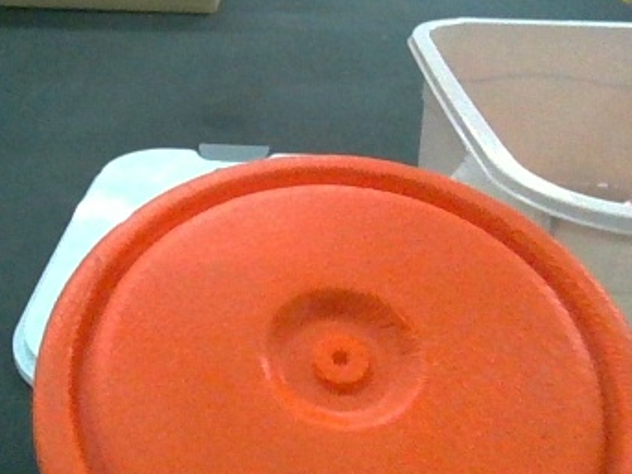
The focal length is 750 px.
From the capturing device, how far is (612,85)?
2.037ft

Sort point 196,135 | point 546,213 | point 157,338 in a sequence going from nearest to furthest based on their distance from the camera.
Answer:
point 157,338
point 546,213
point 196,135

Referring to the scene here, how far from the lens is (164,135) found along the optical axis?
0.778 metres

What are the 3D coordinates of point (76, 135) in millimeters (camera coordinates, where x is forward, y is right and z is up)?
(762, -252, 107)

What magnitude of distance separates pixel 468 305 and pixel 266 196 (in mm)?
20

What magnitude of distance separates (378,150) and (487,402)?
71.7 centimetres

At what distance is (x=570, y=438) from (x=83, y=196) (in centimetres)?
61.8

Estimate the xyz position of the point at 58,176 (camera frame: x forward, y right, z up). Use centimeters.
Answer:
(67.2, -24.0, 5.7)

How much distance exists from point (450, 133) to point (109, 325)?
443mm

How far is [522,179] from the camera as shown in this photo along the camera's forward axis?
35.1 centimetres

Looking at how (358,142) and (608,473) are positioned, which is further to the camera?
(358,142)

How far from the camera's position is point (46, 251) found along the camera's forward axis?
1.807 ft

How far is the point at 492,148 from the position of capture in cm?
38.2

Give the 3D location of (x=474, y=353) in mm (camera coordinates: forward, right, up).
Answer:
(65, 13, -10)

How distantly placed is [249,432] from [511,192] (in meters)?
0.304

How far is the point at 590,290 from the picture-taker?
0.224 ft

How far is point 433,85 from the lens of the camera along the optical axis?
0.479 metres

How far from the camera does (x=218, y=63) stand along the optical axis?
1004 mm

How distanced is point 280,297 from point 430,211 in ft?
0.054

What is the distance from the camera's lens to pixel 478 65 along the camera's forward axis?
1.996 feet

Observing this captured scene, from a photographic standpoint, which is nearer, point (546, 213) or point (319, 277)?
point (319, 277)

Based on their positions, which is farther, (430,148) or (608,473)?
(430,148)

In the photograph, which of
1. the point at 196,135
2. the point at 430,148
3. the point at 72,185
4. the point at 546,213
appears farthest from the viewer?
the point at 196,135
